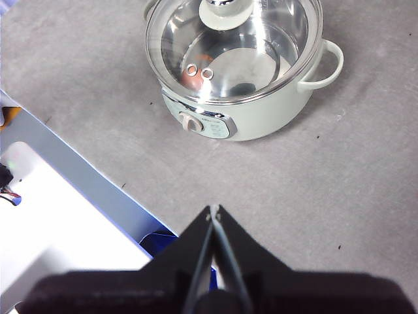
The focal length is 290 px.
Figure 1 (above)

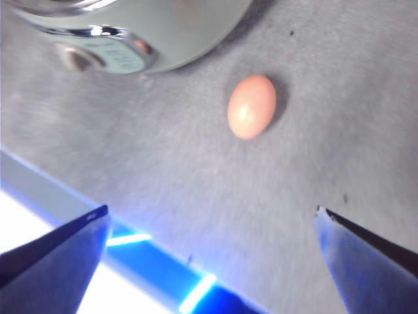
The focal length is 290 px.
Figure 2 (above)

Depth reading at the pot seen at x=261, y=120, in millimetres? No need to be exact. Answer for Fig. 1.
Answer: 405 millimetres
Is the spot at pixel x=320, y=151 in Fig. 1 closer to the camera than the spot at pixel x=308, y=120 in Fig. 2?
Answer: Nope
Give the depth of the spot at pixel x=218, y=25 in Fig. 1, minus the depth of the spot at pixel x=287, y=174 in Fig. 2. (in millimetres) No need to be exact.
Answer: 84 millimetres
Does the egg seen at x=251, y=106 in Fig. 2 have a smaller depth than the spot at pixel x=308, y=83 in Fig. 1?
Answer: Yep
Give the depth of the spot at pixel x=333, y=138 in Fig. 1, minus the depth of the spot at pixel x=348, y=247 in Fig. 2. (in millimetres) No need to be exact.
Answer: 370 millimetres
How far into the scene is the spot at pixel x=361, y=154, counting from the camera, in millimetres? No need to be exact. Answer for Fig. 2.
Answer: 268 millimetres
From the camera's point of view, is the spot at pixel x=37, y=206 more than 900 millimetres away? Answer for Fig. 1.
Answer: Nope
